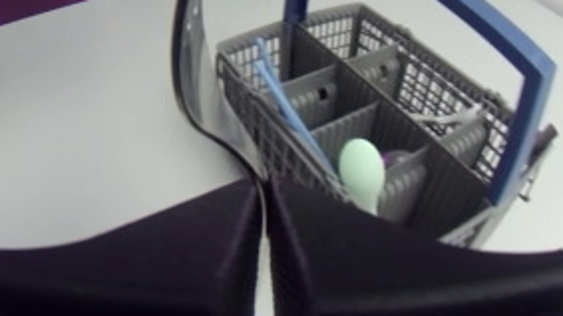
Work out which of the spot at pixel (556, 54) and the spot at pixel (325, 114) is closer to the camera.
spot at pixel (325, 114)
Work out which of the spot at pixel (544, 56) and the spot at pixel (558, 42) is closer to the camera.
spot at pixel (544, 56)
Work out which of the spot at pixel (313, 114) and the spot at pixel (474, 203) is closer to the camera.
spot at pixel (474, 203)
How far back from the lens is the spot at pixel (488, 70)? Give it in inches. Number only.
20.7
The spot at pixel (313, 114) is how far from the spot at pixel (325, 114)? Give it in inches. Number only.
0.5
